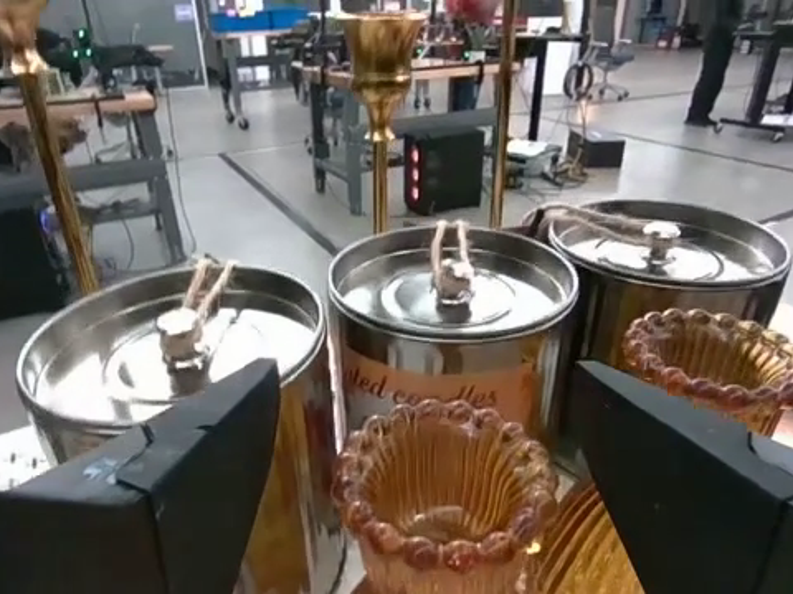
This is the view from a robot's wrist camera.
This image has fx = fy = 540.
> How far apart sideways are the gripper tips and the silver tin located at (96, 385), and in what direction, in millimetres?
78 millimetres to the left, roughly.
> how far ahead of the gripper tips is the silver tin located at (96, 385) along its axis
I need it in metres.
About 0.016 metres.
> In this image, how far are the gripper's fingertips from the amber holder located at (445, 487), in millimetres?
19 millimetres.
